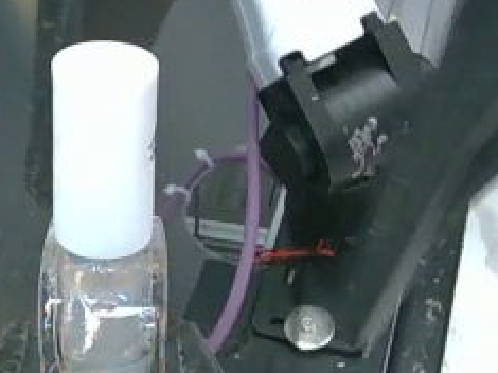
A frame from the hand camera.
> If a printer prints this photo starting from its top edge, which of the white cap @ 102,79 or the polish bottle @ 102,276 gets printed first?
the white cap
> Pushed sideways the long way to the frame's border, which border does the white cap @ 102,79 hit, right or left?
right
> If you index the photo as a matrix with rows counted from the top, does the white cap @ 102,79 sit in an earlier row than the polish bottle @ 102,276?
yes
